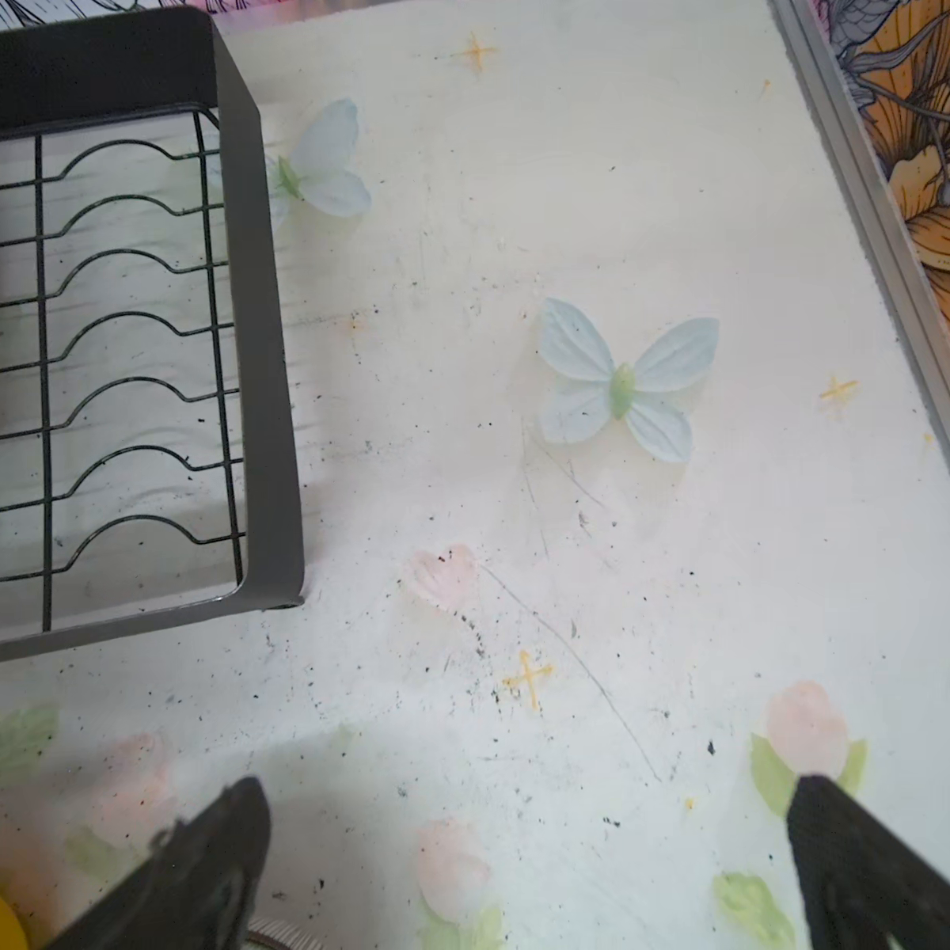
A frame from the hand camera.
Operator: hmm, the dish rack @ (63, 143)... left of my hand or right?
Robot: left
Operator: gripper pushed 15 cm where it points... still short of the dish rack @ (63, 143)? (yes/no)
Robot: yes
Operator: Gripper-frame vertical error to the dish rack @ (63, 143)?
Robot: 12.3 cm up
